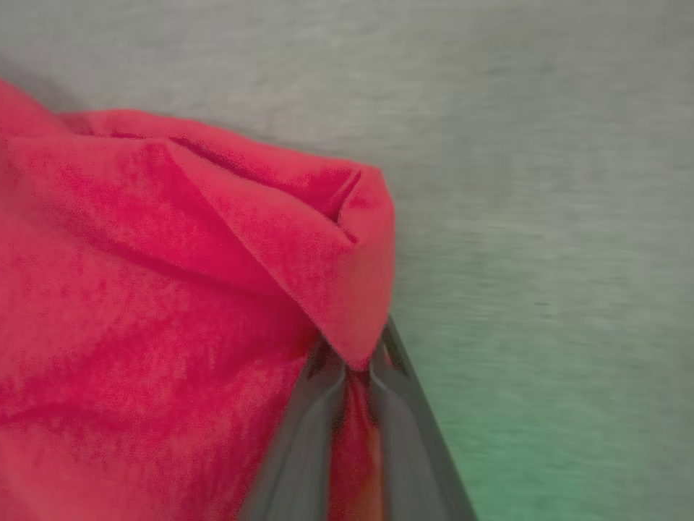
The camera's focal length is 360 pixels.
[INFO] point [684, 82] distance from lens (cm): 9
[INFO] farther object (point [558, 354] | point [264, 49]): point [264, 49]
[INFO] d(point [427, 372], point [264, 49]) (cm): 12
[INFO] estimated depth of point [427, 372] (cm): 10
